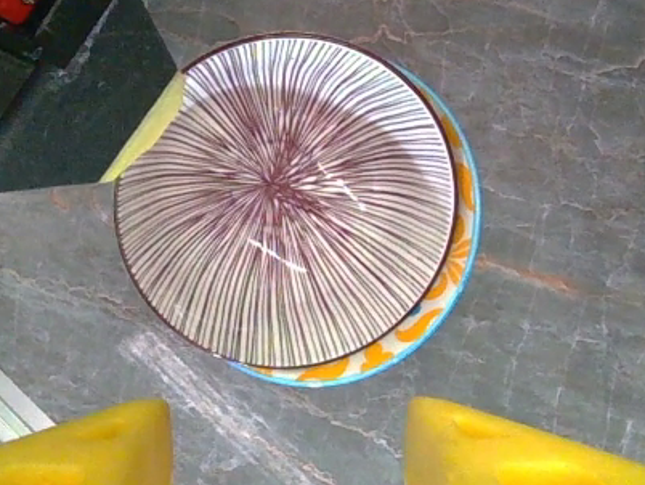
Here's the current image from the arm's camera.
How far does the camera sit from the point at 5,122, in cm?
12.4 centimeters from the camera.
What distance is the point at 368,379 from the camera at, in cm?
27.2 centimeters.
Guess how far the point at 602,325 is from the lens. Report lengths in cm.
Around 25.3 centimeters.
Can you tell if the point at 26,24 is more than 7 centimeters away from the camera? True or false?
True.
